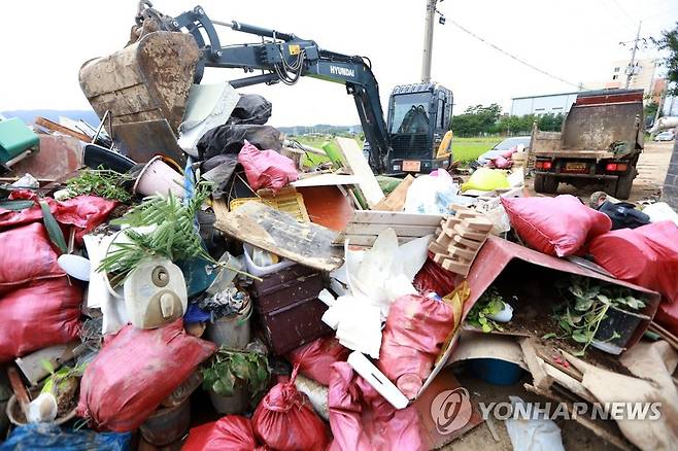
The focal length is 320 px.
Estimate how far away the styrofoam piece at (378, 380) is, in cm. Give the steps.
Edges: (350, 353), (405, 408)
Physical size ≈ 38.4 cm
Apparent size = √((405 - 350)² + (408 - 353)²) = 78 px
Depth = focal length × physical size / apparent size = 320 × 38.4 / 78 = 157.5 cm
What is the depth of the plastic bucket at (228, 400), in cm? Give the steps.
Edges: (210, 399), (248, 399)
Physical size ≈ 21.0 cm
Apparent size = 248 - 210 = 38 px
Depth = focal length × physical size / apparent size = 320 × 21.0 / 38 = 176.8 cm
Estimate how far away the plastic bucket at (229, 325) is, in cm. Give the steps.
Edges: (247, 304), (246, 346)
Physical size ≈ 24.3 cm
Apparent size = √((247 - 246)² + (346 - 304)²) = 42 px
Depth = focal length × physical size / apparent size = 320 × 24.3 / 42 = 185.1 cm
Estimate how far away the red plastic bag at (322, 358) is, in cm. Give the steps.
Edges: (289, 355), (329, 382)
Physical size ≈ 28.4 cm
Apparent size = √((329 - 289)² + (382 - 355)²) = 48 px
Depth = focal length × physical size / apparent size = 320 × 28.4 / 48 = 189.3 cm
